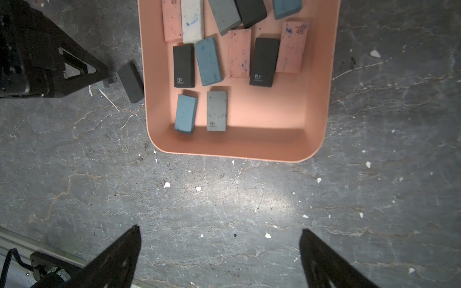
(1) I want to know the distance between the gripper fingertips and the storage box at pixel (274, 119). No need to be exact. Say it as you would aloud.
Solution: One hundred forty millimetres.
